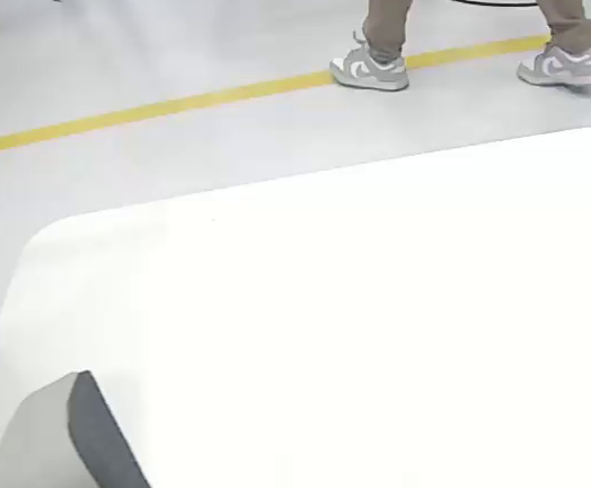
Compared with point (522, 414), is point (455, 343) farther from the camera? Reply YES or NO.
YES
For this image, determine the depth of point (307, 371).
0.266 m
closer one? point (379, 171) / point (409, 67)
point (379, 171)
Please verify whether the lens is less than 0.1 m from point (249, 434). Reply YES or NO.
NO
